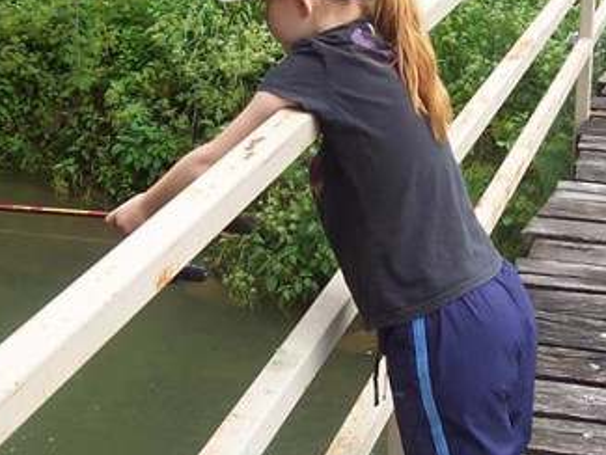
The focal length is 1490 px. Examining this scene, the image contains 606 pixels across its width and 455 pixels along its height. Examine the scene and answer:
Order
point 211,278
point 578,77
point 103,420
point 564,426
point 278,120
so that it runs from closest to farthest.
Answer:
point 278,120
point 564,426
point 578,77
point 103,420
point 211,278

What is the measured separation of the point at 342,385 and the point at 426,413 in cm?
674

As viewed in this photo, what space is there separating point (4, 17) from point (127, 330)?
3311mm

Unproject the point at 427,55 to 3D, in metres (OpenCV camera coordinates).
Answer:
(0.21, -0.29, 2.47)

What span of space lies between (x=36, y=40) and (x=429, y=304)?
9.99 m

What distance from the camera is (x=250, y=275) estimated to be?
9821mm

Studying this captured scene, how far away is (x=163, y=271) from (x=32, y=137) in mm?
10415

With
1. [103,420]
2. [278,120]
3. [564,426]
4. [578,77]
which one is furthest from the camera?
[103,420]

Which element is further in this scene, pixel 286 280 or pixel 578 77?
pixel 286 280

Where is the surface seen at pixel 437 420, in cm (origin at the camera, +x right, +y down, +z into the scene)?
(22, 32, 246)

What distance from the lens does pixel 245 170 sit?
2118 mm

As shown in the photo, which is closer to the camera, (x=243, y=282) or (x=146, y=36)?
(x=243, y=282)

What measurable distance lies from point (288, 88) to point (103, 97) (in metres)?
9.54

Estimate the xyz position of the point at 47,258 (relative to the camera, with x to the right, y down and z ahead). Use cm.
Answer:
(-183, 22, 1079)

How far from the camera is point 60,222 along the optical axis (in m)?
11.7

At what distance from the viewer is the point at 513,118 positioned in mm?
9249

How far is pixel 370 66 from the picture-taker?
239 centimetres

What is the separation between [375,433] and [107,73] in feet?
29.8

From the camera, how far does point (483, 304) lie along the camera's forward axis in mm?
2461

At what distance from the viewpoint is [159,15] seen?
452 inches

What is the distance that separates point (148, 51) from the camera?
37.8 feet

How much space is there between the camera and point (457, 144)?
10.2ft

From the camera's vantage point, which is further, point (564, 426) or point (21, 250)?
point (21, 250)
